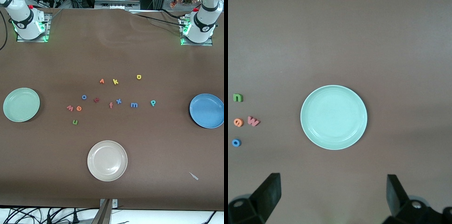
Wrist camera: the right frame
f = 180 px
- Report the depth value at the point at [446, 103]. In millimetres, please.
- roughly 528 millimetres
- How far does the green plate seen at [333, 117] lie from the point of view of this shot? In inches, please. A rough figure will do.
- roughly 22 inches
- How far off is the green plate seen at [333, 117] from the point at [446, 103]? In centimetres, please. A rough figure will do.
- roughly 35 centimetres
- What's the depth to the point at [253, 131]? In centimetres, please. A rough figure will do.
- roughly 59 centimetres
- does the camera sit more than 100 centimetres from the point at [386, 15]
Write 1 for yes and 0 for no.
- 0
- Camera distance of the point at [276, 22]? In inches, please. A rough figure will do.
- roughly 20 inches
